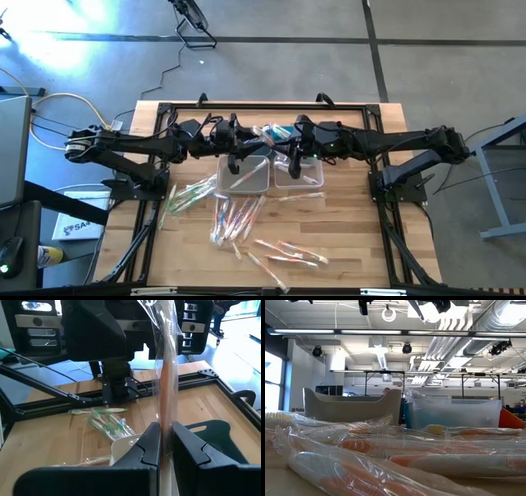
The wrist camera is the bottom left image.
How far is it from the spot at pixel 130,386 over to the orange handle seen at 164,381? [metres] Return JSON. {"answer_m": 0.547}
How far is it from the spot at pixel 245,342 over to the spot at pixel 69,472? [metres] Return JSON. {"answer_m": 3.415}
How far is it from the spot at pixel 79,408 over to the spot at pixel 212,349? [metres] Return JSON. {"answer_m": 2.643}
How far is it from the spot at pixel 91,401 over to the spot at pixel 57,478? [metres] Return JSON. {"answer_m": 0.592}
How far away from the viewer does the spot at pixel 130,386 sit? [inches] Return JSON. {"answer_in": 25.3}
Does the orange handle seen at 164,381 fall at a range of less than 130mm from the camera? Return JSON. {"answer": true}
